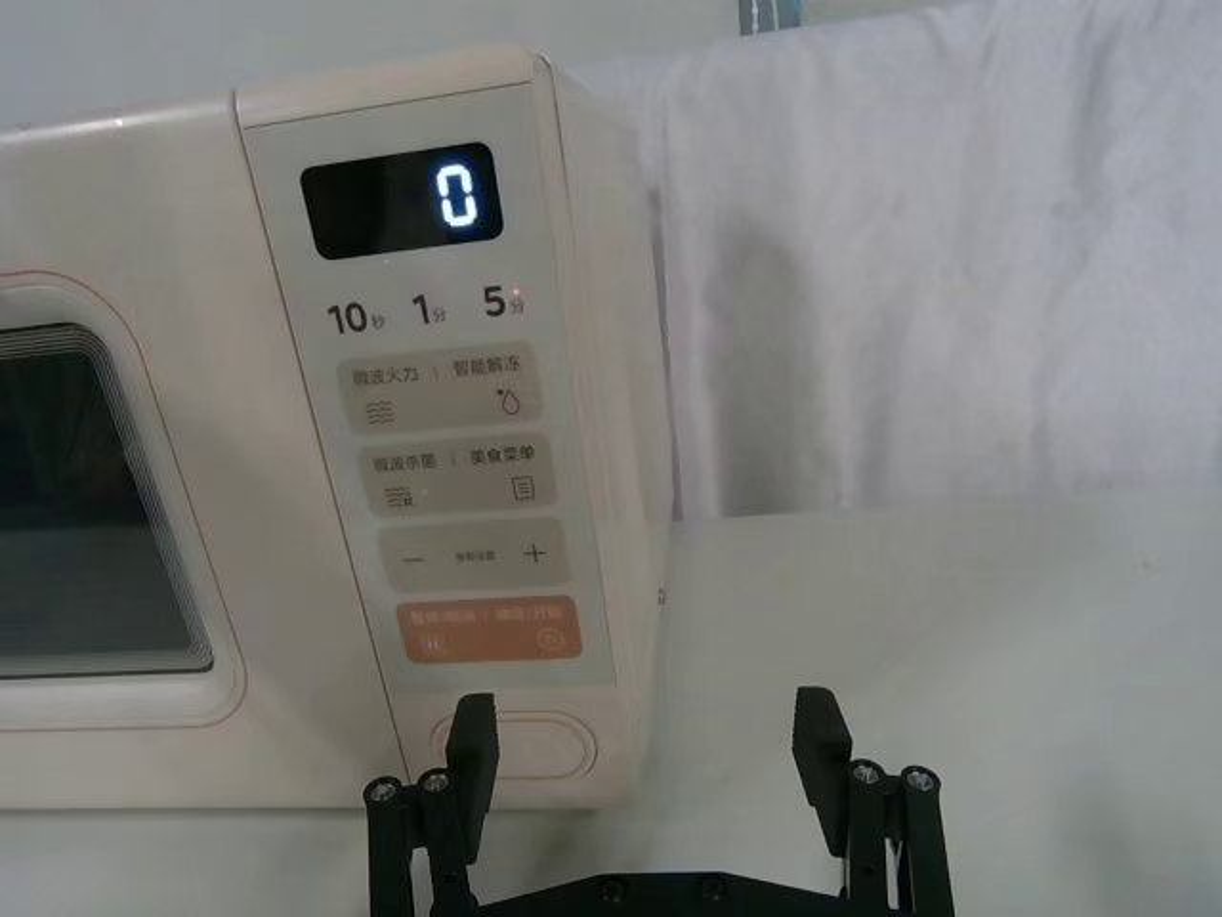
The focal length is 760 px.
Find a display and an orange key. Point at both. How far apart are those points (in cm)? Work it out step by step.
Display: pixel (403, 201), depth ≈ 19.4 cm
Orange key: pixel (491, 627), depth ≈ 23.7 cm
Gap in the image plane ≈ 12.1 cm
Depth gap = 23.7 - 19.4 = 4.3 cm
Straight-line distance = √(gap in the image plane² + depth gap²) = √(12.1² + 4.3²) = 12.8 cm
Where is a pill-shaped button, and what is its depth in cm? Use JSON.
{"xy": [526, 742], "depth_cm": 25.2}
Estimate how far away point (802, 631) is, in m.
0.372
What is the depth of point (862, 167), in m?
0.495
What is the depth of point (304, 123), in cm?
19.0
